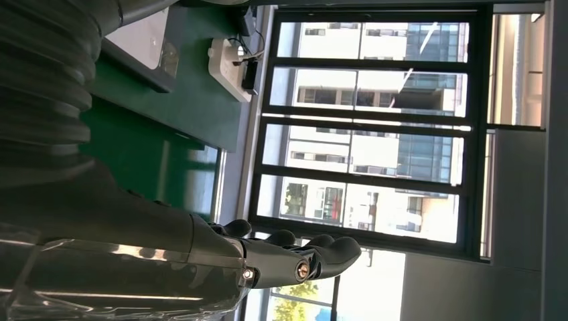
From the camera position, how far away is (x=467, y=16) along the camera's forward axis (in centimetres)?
276.7

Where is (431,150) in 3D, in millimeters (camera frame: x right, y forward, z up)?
(1439, 2786, 136)

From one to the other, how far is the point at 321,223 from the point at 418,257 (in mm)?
950

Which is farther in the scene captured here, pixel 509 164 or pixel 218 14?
pixel 509 164

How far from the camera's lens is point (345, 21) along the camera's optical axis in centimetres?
308.7

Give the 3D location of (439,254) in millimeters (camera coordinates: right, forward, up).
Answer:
(1456, 2667, -843)

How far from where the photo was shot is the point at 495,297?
2.469m

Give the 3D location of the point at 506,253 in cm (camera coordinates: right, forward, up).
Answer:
(195.5, 249.8, -78.6)

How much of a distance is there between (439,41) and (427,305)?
8.326ft

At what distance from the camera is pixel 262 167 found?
3.185 meters

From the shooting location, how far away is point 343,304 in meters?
2.812

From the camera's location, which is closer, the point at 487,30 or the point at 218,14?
the point at 218,14

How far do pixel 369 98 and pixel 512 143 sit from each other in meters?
1.338

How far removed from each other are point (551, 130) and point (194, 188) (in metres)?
2.930

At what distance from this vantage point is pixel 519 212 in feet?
8.220

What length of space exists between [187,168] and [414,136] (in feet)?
8.659

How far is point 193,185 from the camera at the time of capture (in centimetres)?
75.2

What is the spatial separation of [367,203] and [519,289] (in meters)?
1.422

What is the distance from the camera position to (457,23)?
2.816 m

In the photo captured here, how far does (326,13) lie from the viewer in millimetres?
3129
